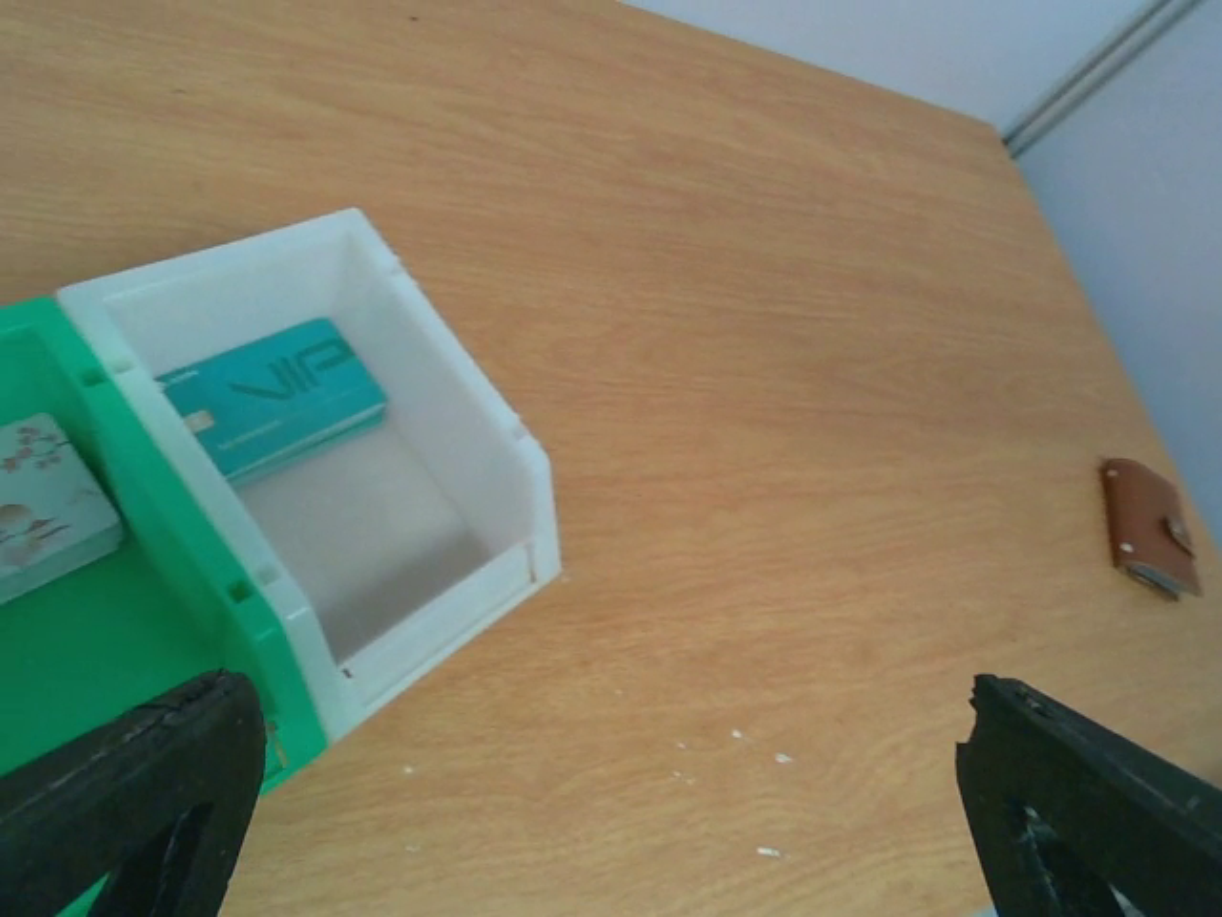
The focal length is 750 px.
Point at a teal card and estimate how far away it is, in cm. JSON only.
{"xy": [268, 392], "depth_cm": 33.2}
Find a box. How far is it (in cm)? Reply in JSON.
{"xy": [478, 459], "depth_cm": 32.9}
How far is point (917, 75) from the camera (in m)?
0.790
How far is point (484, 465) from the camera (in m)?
0.329
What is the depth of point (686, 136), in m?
0.592
